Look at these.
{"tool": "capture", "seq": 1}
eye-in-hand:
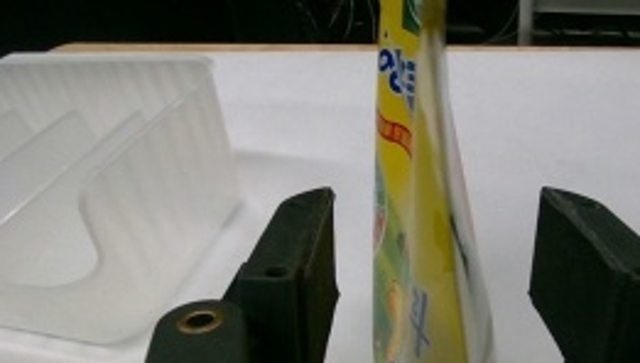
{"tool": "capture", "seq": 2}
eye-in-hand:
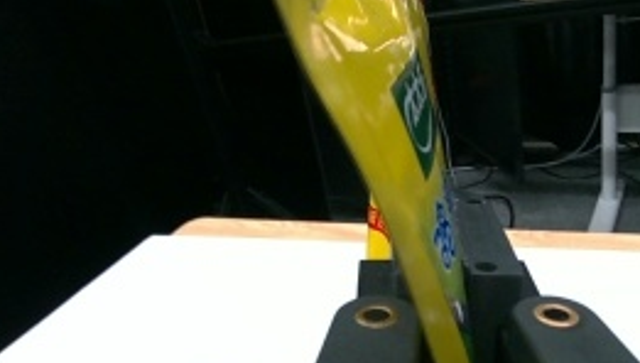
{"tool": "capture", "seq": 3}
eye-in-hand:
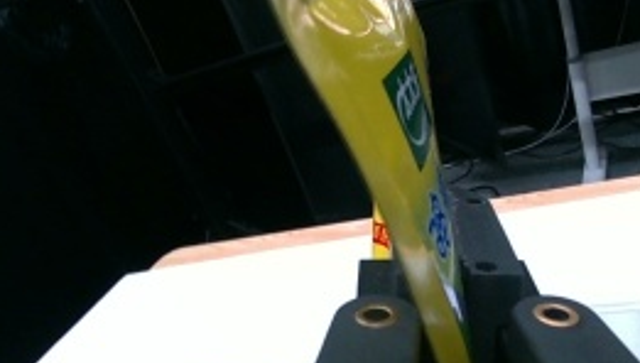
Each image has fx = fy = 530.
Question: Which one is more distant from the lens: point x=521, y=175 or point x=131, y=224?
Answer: Point x=521, y=175.

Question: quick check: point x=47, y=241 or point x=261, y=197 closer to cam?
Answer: Point x=47, y=241.

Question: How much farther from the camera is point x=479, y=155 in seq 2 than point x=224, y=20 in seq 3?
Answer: 41.7 cm.

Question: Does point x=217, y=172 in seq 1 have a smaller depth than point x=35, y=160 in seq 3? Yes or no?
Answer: Yes.

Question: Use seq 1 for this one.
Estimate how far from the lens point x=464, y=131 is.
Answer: About 36.3 cm.

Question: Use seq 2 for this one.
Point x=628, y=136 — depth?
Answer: About 182.4 cm.

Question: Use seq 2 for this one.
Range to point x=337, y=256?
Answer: About 52.7 cm.

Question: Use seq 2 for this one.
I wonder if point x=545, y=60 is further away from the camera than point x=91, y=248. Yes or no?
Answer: Yes.

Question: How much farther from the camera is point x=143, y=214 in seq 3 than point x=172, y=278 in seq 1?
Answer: 114.6 cm.

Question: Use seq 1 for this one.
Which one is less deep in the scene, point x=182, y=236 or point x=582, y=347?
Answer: Point x=582, y=347.

